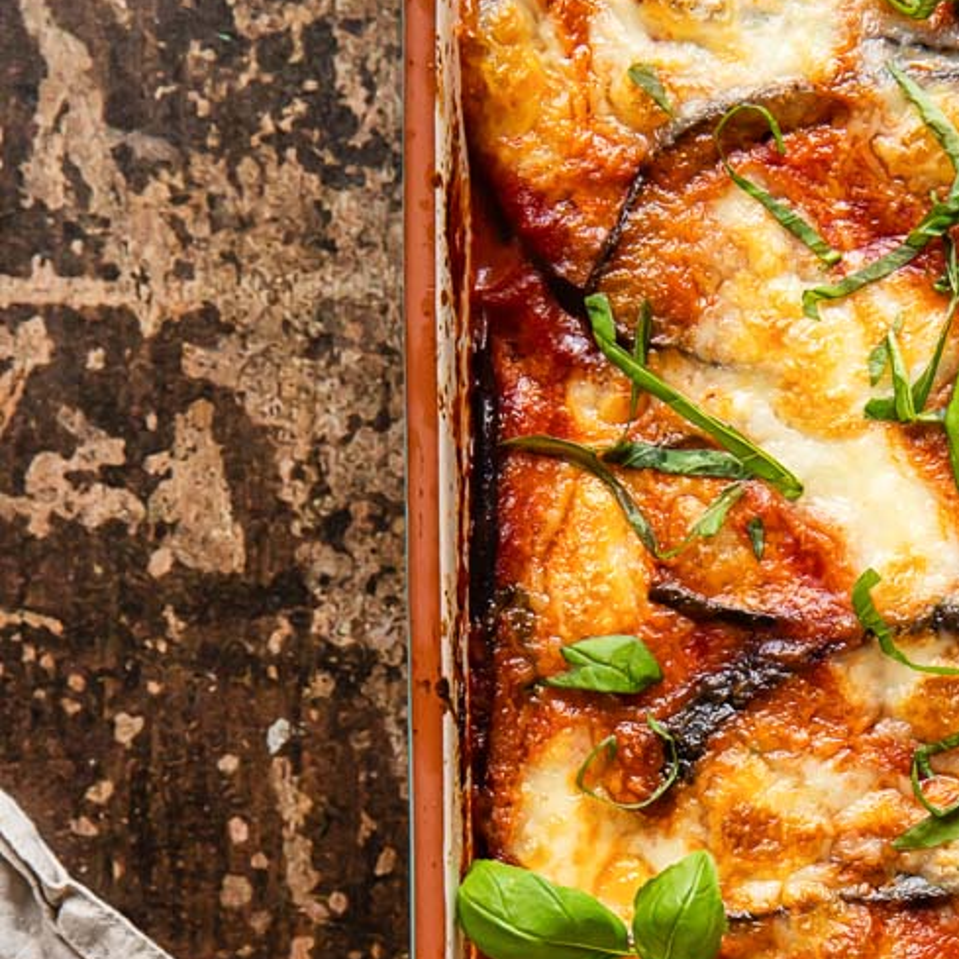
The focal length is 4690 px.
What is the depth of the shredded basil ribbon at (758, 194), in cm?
95.4
